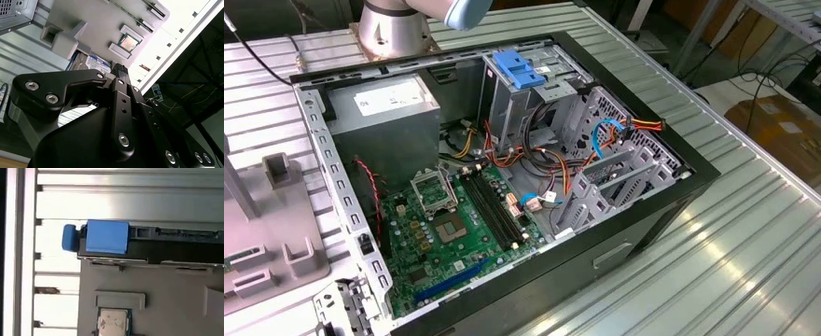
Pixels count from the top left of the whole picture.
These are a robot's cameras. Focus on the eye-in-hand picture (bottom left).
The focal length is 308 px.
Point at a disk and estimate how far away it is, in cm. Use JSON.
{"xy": [156, 242], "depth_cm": 19.9}
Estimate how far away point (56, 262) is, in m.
0.357
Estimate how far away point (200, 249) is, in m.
0.197
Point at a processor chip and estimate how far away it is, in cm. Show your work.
Location: (113, 326)
Edges: (96, 323), (129, 325)
Span in pixels = sqrt((129 - 96)**2 + (325 - 323)**2) = 33 px
Real span ~ 3.6 cm
Distance from the camera = focal length * real span / span in pixels = 308 * 3.6 / 33 = 33.6 cm
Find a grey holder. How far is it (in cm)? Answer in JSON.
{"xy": [198, 330], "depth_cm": 34.6}
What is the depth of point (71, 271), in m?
0.357
